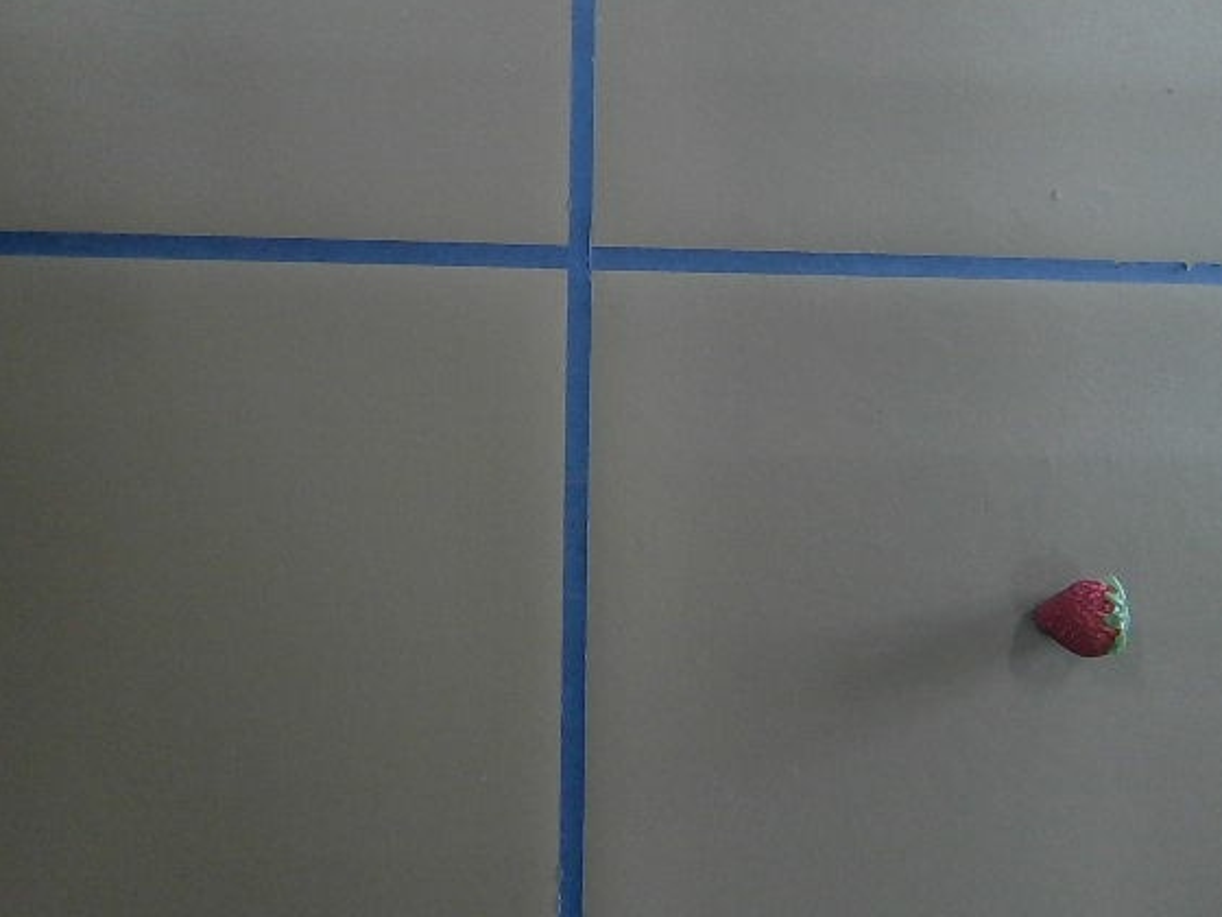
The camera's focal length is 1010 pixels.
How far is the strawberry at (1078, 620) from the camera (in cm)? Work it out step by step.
Real span ≈ 3.5 cm
Edge pixels: (1040, 628), (1127, 611)
Span in the image = √((1127 − 1040)² + (628 − 611)²) = 89 px
Distance = focal length × real span ÷ span in the image = 1010 × 3.5 ÷ 89 = 39.7 cm
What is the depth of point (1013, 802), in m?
0.43
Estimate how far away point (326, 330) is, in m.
0.41
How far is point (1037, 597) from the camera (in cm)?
43.7
